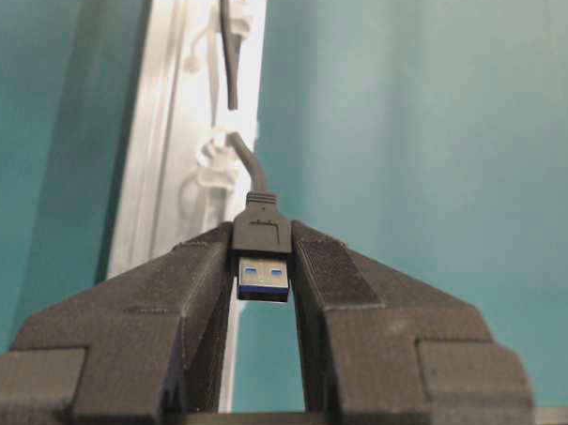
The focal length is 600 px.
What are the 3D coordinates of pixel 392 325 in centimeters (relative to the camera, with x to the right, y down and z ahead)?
(1.5, 1.6, 8.3)

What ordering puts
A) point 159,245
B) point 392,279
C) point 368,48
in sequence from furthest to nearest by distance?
point 368,48, point 159,245, point 392,279

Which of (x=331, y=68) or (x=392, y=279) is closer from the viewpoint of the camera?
(x=392, y=279)

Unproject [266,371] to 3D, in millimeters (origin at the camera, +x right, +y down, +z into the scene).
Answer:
(-8, 75, 282)

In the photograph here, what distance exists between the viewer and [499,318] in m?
0.307

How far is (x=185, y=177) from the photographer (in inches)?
11.19

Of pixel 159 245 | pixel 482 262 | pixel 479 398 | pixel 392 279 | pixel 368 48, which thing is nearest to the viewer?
pixel 479 398

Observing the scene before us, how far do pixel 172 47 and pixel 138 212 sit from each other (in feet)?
0.304

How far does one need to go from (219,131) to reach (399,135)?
105 mm

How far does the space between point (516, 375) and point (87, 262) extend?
24.9 centimetres

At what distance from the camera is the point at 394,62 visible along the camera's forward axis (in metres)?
0.351

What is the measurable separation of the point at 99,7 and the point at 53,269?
15.4 cm

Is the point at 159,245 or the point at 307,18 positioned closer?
the point at 159,245

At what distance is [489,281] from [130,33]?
0.238 metres

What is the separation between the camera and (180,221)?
0.277 metres

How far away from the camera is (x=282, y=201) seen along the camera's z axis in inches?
12.29

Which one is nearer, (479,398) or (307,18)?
(479,398)

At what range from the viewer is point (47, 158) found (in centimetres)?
30.4

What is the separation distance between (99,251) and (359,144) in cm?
14.9

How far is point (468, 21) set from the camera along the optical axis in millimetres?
368

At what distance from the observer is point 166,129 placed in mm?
292

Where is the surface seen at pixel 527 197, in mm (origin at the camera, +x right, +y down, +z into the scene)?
(135, -8, 333)

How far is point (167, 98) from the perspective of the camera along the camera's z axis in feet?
0.978
